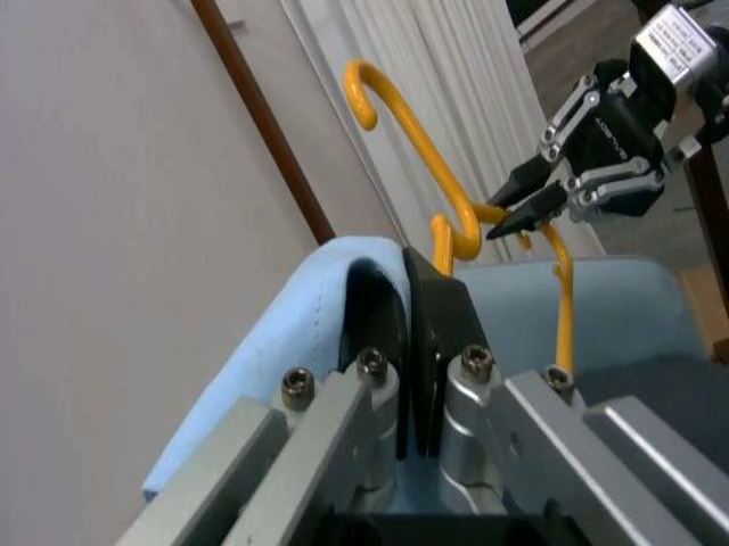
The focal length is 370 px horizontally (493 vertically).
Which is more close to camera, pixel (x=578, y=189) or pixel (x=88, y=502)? Pixel (x=578, y=189) is nearer.
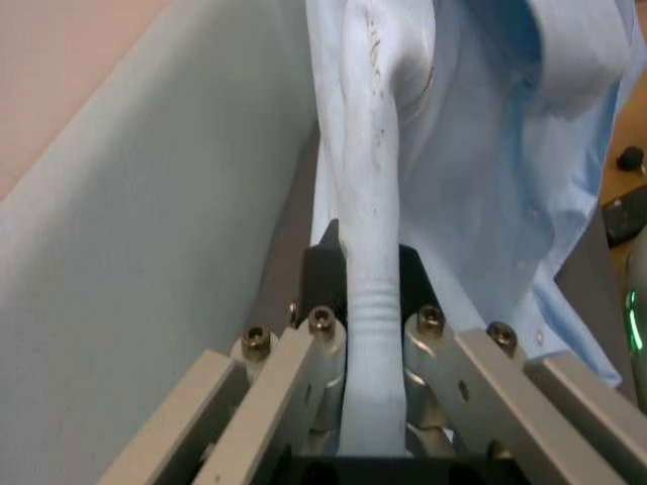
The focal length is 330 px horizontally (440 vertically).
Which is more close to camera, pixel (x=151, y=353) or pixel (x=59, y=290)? Pixel (x=59, y=290) is nearer.
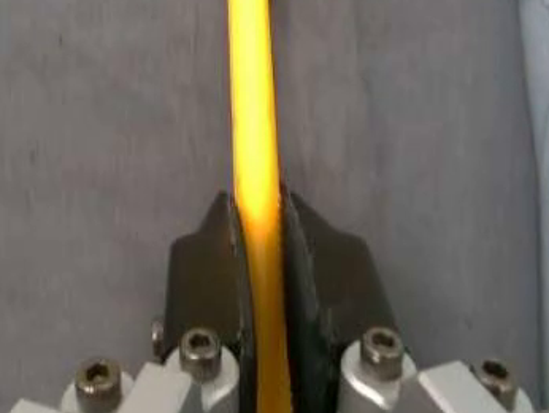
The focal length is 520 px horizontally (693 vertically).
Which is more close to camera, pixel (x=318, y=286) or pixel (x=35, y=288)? Pixel (x=318, y=286) is nearer.
